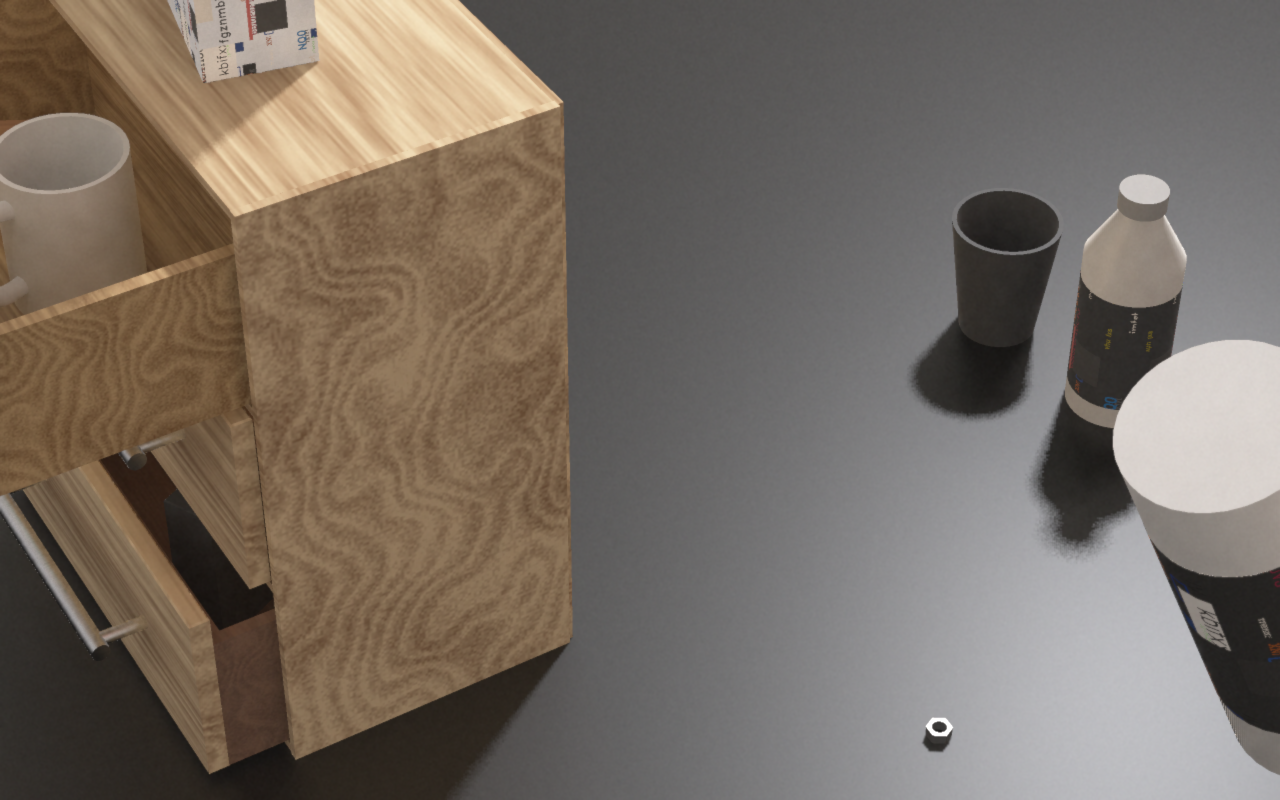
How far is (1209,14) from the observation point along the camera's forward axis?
2127mm

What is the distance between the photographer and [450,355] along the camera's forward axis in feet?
4.71

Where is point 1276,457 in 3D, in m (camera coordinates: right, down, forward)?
(0.221, 0.020, 0.974)

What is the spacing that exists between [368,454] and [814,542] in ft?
1.14

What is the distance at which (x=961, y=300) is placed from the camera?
1.82 metres

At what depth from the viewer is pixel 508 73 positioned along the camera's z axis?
1.40m

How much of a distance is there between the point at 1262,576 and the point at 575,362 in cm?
85.9

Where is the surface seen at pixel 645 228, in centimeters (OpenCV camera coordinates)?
(0.4, -11.7, 192.0)

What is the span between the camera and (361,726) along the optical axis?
5.126 feet

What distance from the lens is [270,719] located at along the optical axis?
60.43 inches

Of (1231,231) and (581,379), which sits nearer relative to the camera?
(581,379)

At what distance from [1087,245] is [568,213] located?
0.39 m

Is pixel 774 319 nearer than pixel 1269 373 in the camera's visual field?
No

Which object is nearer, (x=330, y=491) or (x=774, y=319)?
(x=330, y=491)

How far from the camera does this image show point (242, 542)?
144.7 centimetres

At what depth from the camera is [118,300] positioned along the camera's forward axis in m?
1.31

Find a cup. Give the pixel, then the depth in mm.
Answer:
[1003,262], 1767 mm

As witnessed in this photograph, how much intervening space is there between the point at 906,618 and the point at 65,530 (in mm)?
493

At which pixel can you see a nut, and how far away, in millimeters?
(940, 726), 1566 millimeters
